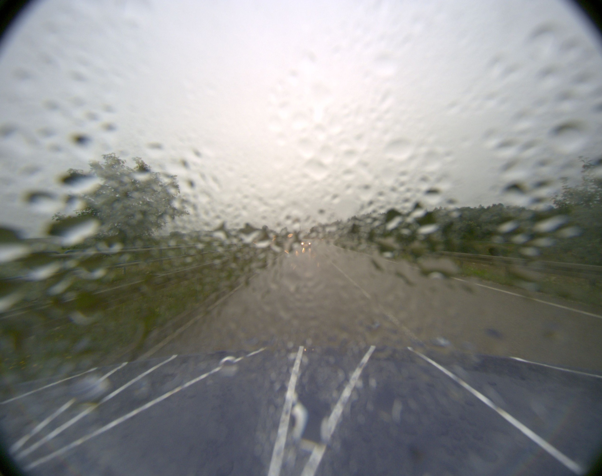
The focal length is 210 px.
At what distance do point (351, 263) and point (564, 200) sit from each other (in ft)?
30.4

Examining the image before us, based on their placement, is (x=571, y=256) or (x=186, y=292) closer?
(x=186, y=292)

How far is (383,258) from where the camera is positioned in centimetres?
1545

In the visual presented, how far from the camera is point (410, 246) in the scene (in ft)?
69.0

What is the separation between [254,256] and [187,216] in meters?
5.68

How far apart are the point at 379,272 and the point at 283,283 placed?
447 centimetres

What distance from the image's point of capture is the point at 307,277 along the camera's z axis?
896 centimetres

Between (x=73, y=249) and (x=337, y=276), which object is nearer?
(x=337, y=276)

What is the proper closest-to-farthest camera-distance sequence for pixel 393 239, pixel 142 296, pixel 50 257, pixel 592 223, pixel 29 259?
1. pixel 142 296
2. pixel 29 259
3. pixel 50 257
4. pixel 592 223
5. pixel 393 239

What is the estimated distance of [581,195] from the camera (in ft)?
26.8

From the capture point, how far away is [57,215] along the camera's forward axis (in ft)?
31.4

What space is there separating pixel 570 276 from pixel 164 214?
1662 cm

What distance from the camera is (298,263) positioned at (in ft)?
45.1

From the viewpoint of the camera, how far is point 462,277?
26.1ft

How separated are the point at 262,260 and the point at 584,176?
48.4 ft

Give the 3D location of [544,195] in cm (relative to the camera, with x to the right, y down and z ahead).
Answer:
(1040, -191, 906)

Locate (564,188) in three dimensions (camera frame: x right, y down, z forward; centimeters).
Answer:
(1053, -207, 849)

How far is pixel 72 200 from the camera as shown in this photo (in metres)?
10.00

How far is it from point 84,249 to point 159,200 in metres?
3.96

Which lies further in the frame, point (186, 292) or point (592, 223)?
point (592, 223)

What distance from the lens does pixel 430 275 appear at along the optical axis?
843 centimetres

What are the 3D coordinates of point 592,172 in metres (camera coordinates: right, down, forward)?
(10.36, -2.42, 7.55)

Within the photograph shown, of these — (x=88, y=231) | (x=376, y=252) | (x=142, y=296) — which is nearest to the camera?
(x=142, y=296)
